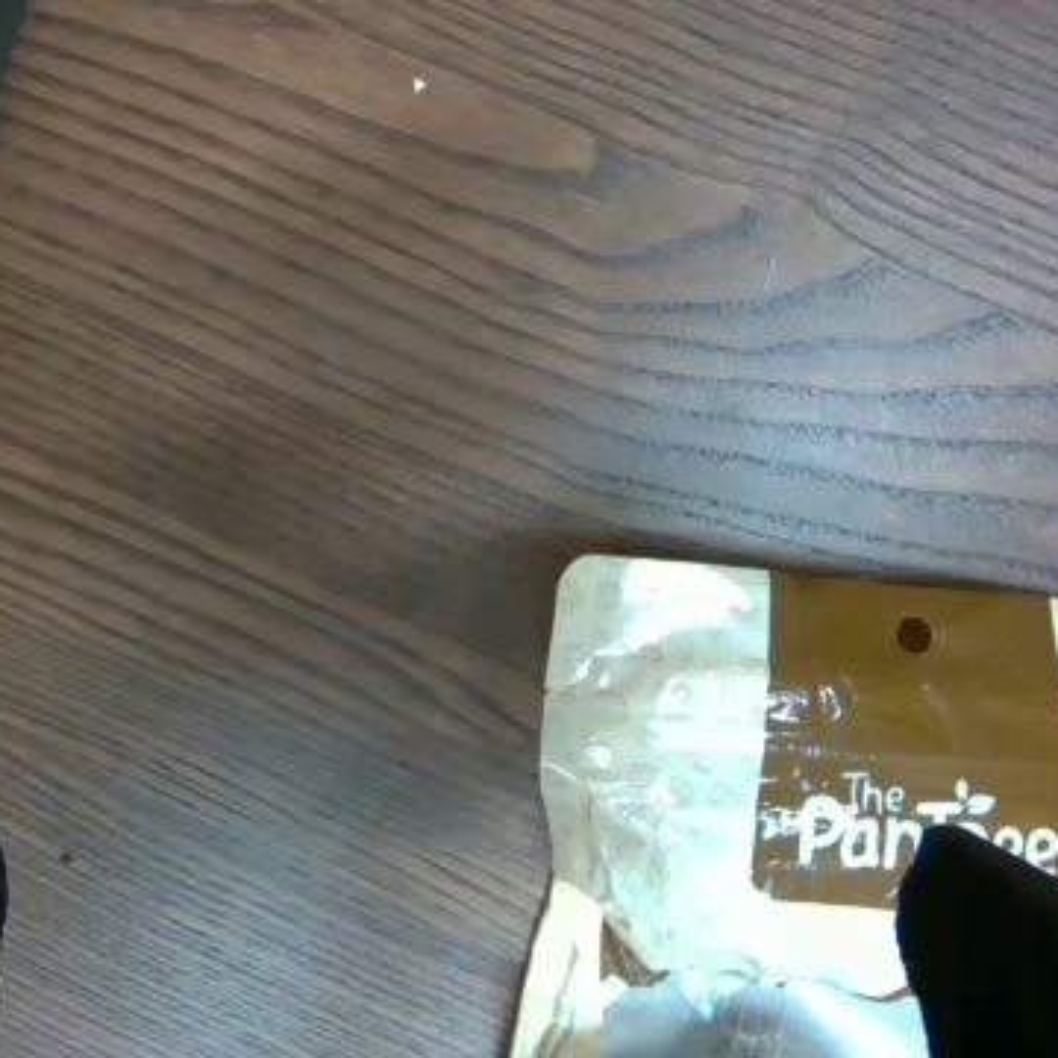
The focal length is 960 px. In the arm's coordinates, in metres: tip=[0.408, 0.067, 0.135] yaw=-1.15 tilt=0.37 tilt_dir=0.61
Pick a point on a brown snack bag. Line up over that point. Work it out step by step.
Brown snack bag: at (797, 718)
Going straight down, the gripper lands at: (475, 614)
Offset right in the image ≈ 0.065 m
Offset up in the image ≈ -0.012 m
Image right, in the arm's axes = (cos(yaw), sin(yaw)) = (cos(-1.15), sin(-1.15)) = (0.408, -0.913)
Image up, in the arm's axes = (-sin(yaw), cos(yaw)) = (0.913, 0.408)
Move = offset right * image right + offset up * image up = 0.065 * (0.408, -0.913) + (-0.012) * (0.913, 0.408) = (0.016, -0.064) m
New position = tip + move = (0.408, 0.067) + (0.016, -0.064) = (0.424, 0.003) m
Length of the move = sqrt(0.016^2 + (-0.064)^2) = 0.066 m
Already lined up (within 0.02 m)? 0.066 >= 0.02, so no
